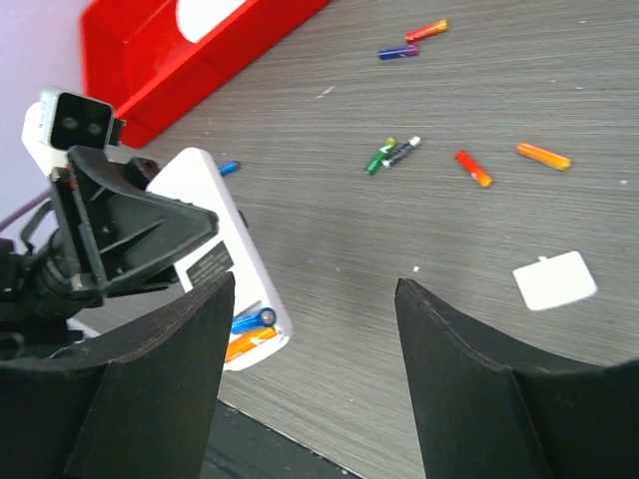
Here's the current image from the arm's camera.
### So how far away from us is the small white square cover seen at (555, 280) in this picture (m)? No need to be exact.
Roughly 0.30 m.

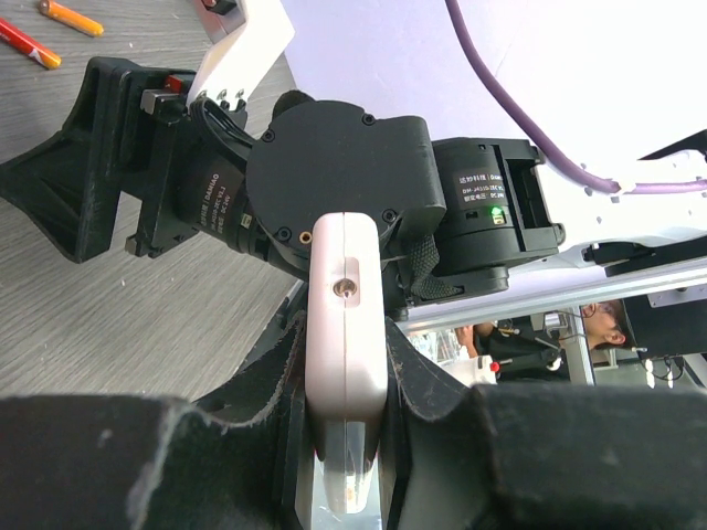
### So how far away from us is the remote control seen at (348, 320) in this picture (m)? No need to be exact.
Roughly 0.09 m.

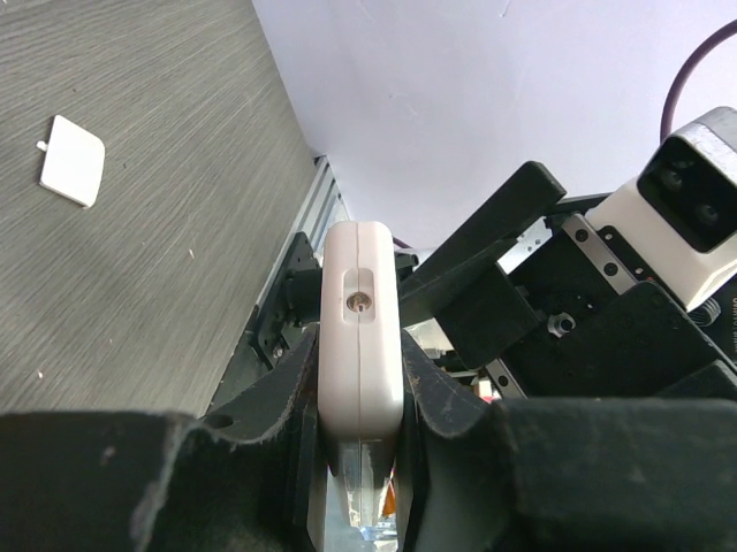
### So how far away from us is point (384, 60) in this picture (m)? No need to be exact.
Roughly 0.63 m.

